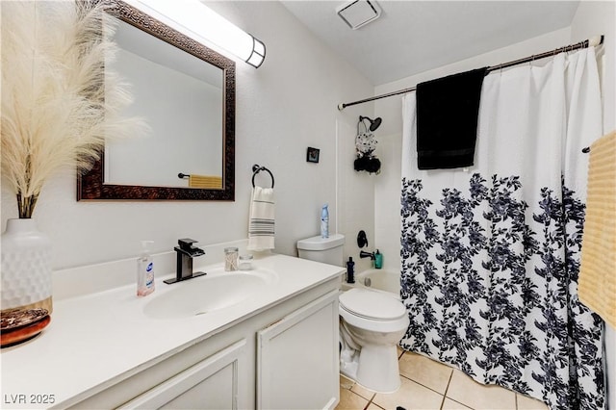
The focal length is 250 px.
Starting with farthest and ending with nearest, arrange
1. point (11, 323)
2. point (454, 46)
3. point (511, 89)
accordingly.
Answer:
point (454, 46), point (511, 89), point (11, 323)

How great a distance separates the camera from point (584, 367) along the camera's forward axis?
1.20 meters

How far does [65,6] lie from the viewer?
0.79m

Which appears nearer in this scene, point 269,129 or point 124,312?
point 124,312

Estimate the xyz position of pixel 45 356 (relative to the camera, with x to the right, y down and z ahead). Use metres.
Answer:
(-0.54, 0.31, 0.51)

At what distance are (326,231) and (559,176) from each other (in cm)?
130

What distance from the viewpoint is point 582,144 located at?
1.24m

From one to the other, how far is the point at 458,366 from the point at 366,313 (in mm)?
778

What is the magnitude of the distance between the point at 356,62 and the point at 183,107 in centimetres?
165

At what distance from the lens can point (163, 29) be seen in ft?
3.41

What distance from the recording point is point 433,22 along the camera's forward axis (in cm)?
169

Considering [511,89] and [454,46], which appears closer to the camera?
[511,89]

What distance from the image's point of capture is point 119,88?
89cm

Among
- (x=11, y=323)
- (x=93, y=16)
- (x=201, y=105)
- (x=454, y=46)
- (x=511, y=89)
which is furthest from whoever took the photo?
(x=454, y=46)

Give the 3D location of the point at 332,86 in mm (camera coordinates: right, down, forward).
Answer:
(197, -953, 2004)

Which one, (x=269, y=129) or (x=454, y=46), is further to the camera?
(x=454, y=46)

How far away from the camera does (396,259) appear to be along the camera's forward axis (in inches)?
96.9

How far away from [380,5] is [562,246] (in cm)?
169

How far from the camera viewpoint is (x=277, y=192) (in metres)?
1.55

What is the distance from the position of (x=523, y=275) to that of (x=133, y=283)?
1.93m

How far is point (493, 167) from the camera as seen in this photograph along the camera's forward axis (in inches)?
59.4

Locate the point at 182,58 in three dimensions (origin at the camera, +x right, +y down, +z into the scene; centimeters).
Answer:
(-56, -65, 111)

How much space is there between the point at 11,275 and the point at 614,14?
2.24 m
